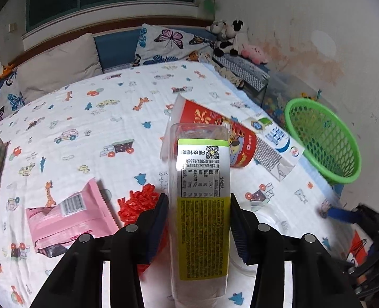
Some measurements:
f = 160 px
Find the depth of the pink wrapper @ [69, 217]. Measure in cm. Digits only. 12.8
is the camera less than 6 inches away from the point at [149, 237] yes
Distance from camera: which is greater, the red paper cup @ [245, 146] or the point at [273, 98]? point at [273, 98]
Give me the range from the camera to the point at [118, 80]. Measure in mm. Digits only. 372
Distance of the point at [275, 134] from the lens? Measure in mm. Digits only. 232
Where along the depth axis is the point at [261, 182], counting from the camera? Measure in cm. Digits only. 22.2
